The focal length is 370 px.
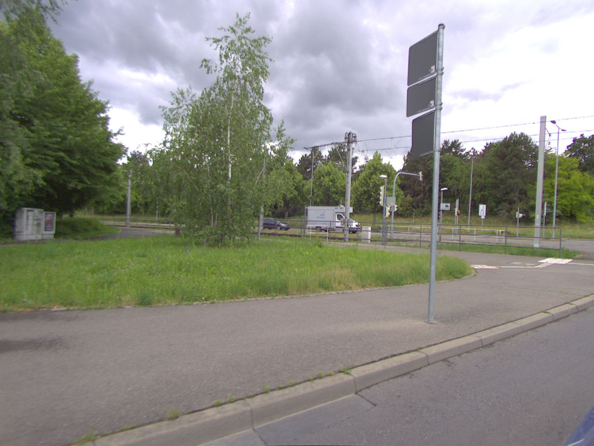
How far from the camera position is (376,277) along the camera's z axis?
8.10m

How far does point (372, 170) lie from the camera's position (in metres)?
48.8

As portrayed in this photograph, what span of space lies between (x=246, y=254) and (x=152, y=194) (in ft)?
37.4

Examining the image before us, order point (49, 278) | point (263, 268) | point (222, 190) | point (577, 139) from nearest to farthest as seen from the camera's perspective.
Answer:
point (49, 278) < point (263, 268) < point (222, 190) < point (577, 139)

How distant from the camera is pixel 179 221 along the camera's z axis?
13.9 m

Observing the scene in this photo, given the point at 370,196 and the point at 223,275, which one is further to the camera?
the point at 370,196

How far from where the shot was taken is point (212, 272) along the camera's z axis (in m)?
7.95

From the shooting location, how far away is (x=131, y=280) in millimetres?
6886

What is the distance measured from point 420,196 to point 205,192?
63914 millimetres

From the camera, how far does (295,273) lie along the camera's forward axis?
8006mm

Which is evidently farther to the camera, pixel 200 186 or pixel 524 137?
pixel 524 137

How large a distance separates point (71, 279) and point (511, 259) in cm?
1449

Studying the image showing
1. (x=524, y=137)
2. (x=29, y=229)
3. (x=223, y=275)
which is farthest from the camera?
(x=524, y=137)

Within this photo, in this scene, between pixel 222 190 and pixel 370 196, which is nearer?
pixel 222 190

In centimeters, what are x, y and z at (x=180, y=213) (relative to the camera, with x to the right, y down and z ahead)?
(-386, -31, 1249)

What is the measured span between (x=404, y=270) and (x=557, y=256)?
1071 centimetres

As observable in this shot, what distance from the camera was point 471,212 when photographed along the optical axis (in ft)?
176

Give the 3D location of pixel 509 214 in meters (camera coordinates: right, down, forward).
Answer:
(37.08, -1.43, 62.75)

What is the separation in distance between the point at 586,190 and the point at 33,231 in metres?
69.8

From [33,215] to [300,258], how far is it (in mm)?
15939

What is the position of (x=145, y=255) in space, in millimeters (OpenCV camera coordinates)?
(-3701, 772, 9221)

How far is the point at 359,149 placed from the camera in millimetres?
29543

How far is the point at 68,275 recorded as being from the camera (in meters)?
7.09
